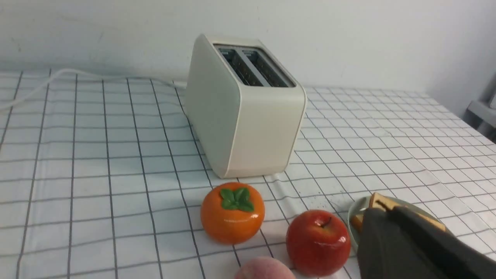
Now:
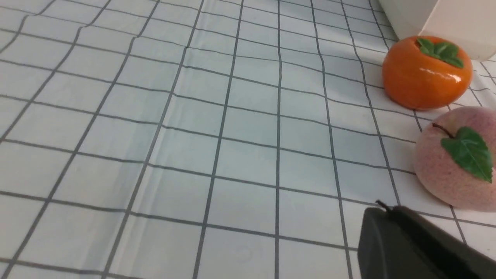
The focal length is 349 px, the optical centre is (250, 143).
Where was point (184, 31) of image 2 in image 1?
[15, 237]
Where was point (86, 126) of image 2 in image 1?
out of view
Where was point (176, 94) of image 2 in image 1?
out of view
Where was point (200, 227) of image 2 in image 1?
out of view
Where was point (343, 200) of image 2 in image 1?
out of view
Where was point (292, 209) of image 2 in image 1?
out of view
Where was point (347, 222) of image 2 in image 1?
out of view
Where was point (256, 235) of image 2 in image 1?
out of view
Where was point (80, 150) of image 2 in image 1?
out of view
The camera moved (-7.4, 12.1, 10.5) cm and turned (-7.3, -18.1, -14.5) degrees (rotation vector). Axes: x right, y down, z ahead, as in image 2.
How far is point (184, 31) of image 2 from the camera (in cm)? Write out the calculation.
In image 1: (15, 237)
Lens distortion: small
Corrected for the turn = (15, 237) rotated by (7.3, 18.1, 14.5) degrees = (145, 142)
Shift in y = 142 − 31 = 111 px
Pixels from centre = 142 − 143 = -1 px
Depth = (focal length × move down − pixels from centre × move ahead) ÷ shift = (349 × 12.1 − (-1) × 10.5) ÷ 111 = (4222.9 − (-10.5)) ÷ 111 = 4233.4 ÷ 111 = 38.1 cm
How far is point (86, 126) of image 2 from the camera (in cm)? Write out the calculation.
In image 1: out of view, so can't triangulate
Depth by eye ≈ 25.8 cm
